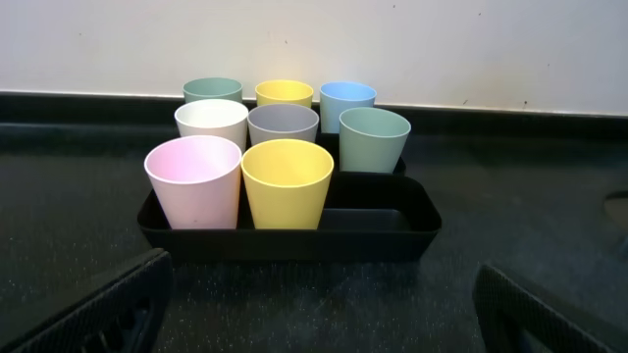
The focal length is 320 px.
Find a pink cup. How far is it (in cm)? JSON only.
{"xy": [192, 163], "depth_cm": 28.0}
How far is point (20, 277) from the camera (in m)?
0.25
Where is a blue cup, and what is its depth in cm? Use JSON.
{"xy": [354, 92], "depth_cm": 45.6}
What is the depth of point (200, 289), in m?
0.26
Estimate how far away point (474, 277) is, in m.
0.28
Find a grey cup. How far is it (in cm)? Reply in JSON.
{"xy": [278, 121], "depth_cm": 36.9}
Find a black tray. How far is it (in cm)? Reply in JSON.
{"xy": [380, 220], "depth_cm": 33.9}
